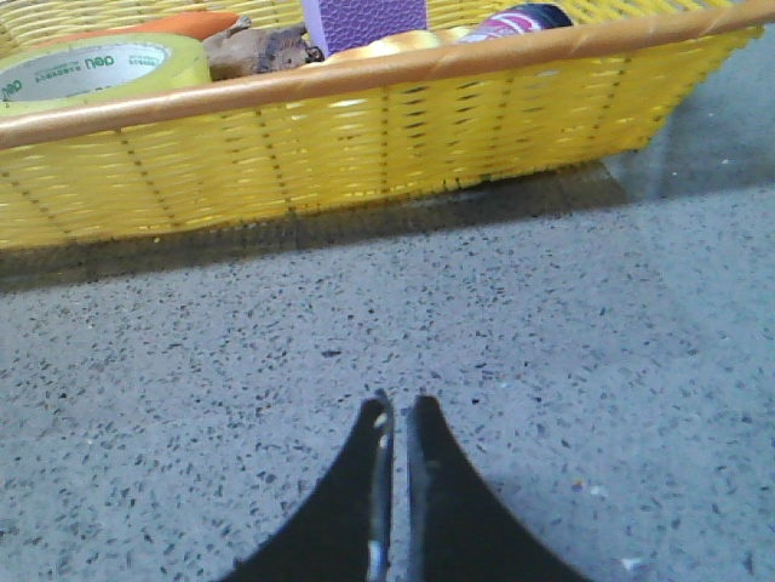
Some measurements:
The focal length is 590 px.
Given the tape located at (112, 67) and the yellow basket located at (448, 118), which one is closer to the end-effector's fingertips?
1. the tape
2. the yellow basket
Answer:
2
which direction does the yellow basket located at (448, 118) need to be dragged to reach the carrot located at (197, 24), right or left?
1. left
2. right
Answer:
1
If a person carried the carrot located at (197, 24) to the yellow basket located at (448, 118), would they be moving it farther from the camera or closer to the camera?
1. farther
2. closer
Answer:
2
